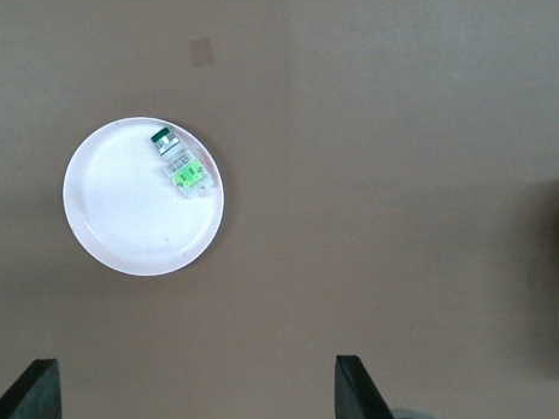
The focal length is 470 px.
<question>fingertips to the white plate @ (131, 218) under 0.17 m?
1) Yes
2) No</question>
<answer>2)</answer>
